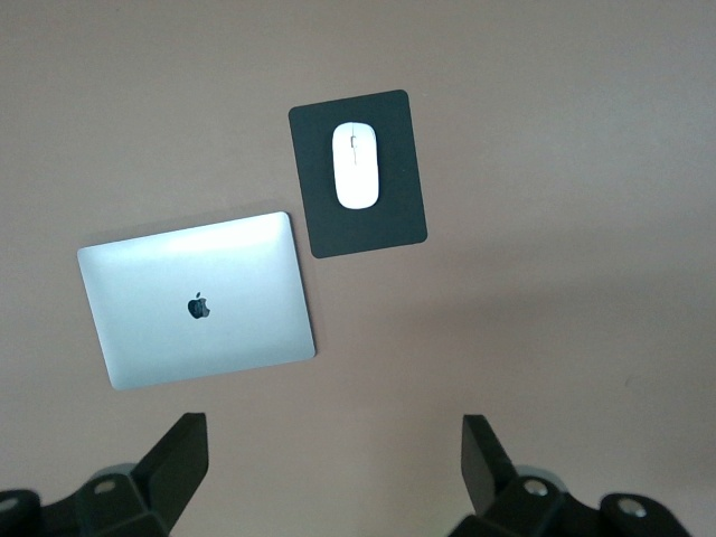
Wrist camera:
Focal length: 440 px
> How far does the mouse extend at its longest? Tell me briefly.
Looks like 112 millimetres.
> The mouse width? Tell me briefly.
Approximately 59 millimetres.
> What's the z-distance of the mouse from the camera? Tell me briefly.
Depth: 565 millimetres.
